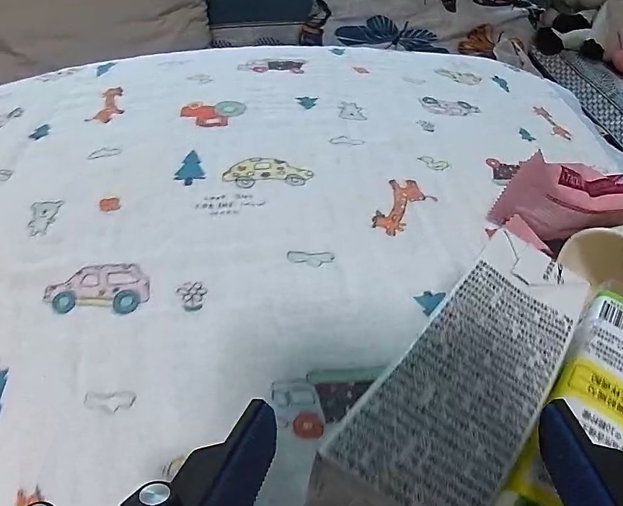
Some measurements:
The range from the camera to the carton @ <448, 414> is 9.6 centimetres.
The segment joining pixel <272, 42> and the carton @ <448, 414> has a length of 106.6 centimetres.
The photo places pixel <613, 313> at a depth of 13.7 centimetres.
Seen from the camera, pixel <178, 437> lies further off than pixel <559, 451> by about 6.5 centimetres.
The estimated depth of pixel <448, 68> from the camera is 39.8 centimetres.
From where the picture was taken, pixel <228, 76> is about 33.2 centimetres away.
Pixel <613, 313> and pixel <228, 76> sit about 31.1 centimetres from each other.
